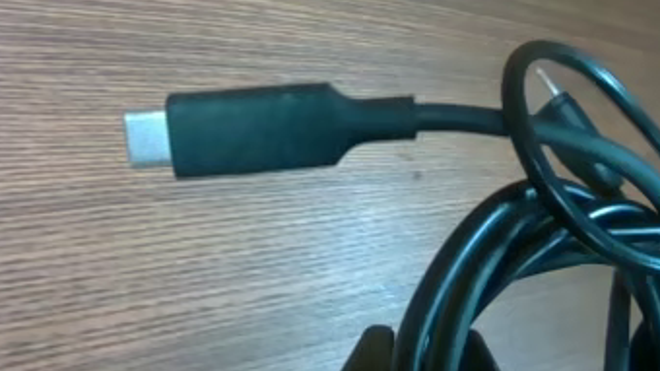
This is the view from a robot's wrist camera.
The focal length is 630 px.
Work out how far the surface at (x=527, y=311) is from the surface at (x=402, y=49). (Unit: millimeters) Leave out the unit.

171

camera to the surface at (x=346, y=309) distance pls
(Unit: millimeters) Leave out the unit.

301

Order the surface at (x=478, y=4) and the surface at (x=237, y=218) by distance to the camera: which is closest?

surface at (x=237, y=218)

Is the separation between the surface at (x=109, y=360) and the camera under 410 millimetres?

Yes

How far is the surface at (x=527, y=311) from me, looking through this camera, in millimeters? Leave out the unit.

367

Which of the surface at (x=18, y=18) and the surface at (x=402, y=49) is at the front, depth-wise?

surface at (x=18, y=18)

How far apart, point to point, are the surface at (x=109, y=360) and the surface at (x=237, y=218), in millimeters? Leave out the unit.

70

